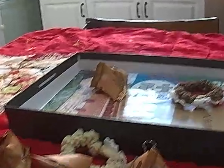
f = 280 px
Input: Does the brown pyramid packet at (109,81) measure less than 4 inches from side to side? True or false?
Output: true
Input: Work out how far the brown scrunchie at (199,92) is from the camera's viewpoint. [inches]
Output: 15.2
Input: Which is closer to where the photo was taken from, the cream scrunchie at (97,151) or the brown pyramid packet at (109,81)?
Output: cream scrunchie
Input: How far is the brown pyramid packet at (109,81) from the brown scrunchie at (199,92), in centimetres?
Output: 12.8
